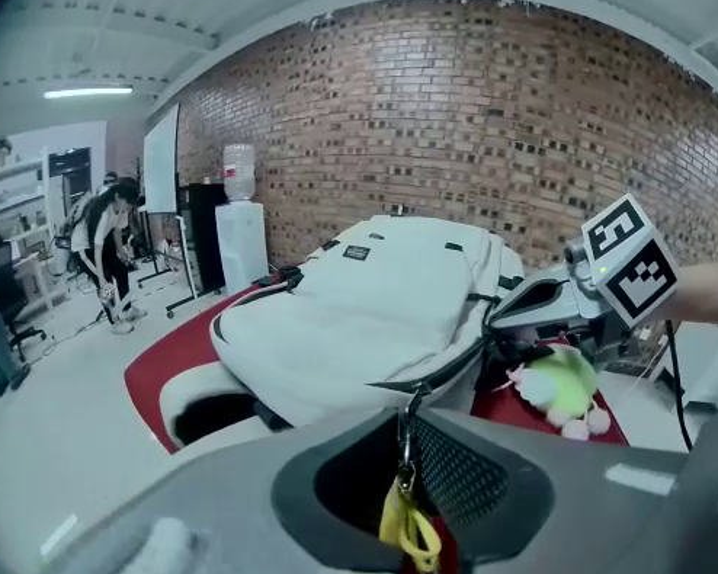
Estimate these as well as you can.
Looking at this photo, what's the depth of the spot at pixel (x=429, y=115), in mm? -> Approx. 1099 mm
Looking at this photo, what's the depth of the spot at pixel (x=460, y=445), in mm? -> Approx. 61 mm
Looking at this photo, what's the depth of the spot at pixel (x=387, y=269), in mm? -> Approx. 333 mm
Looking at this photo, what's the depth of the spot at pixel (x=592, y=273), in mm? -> Approx. 123 mm
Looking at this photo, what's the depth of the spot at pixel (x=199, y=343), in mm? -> Approx. 275 mm
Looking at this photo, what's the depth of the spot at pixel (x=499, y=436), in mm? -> Approx. 57 mm
